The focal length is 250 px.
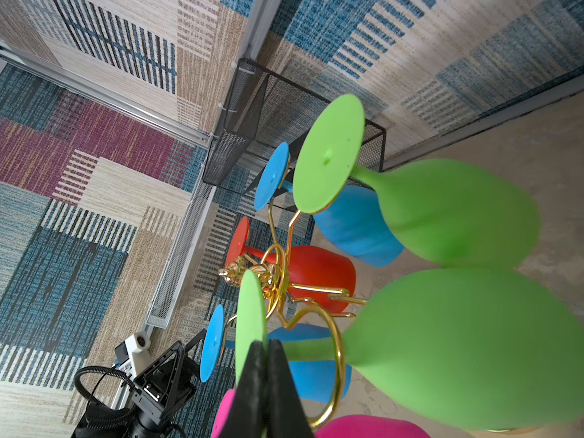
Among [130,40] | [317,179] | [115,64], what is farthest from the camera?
[115,64]

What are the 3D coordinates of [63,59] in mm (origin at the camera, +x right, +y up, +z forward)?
(-558, 366, 539)

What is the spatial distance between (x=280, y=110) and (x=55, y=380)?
2.627ft

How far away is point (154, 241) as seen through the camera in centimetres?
66.5

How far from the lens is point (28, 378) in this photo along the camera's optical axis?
1.674 ft

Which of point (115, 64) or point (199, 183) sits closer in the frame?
point (115, 64)

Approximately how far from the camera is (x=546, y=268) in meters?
0.309

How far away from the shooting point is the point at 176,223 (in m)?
0.697

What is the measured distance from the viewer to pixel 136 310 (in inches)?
24.66

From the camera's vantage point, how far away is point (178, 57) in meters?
0.465

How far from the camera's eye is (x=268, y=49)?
1.380ft

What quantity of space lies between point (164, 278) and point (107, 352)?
218 mm

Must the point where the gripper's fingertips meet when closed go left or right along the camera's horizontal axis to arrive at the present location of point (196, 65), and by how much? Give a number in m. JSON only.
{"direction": "left", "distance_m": 0.183}

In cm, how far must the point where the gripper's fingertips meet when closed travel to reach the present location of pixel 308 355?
4.2

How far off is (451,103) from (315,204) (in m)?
0.410

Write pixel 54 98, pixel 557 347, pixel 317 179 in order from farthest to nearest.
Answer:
pixel 54 98 > pixel 317 179 > pixel 557 347

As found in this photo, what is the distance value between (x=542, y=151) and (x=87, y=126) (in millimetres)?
934

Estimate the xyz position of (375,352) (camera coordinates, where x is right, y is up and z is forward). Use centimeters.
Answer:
(4.1, -6.3, 13.0)

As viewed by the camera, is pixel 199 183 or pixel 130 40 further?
pixel 199 183

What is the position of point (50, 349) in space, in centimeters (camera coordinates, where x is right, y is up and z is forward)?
(-58.2, -29.5, 53.4)

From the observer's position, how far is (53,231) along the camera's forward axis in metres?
0.560

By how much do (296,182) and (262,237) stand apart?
24.06 inches

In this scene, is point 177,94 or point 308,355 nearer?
point 308,355

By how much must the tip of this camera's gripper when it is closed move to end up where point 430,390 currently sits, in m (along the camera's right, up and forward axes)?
(0.075, -0.025, 0.029)

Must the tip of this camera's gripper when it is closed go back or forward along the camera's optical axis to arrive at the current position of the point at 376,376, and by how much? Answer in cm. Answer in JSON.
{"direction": "forward", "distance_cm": 3.8}

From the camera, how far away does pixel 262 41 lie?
35.2 centimetres

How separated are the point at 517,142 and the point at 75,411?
1004 millimetres
